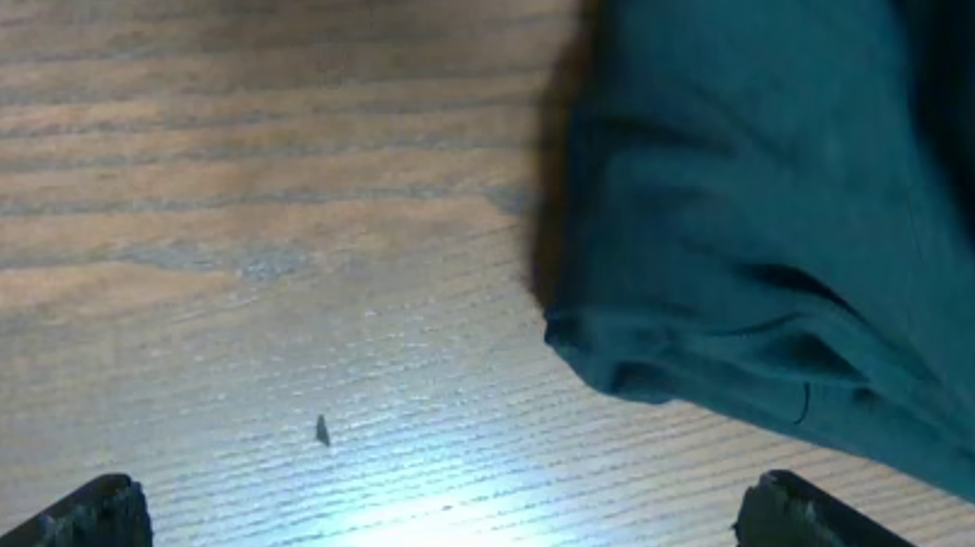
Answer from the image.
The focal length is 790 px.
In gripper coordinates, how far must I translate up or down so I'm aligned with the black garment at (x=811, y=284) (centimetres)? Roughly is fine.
Go 5 centimetres down.

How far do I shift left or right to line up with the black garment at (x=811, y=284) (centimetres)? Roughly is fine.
From here, 11 centimetres to the right.

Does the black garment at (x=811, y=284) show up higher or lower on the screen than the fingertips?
In the shot, the black garment at (x=811, y=284) appears higher than the fingertips.

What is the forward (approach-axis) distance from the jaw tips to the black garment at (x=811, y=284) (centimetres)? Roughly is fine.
Estimated 14 centimetres.

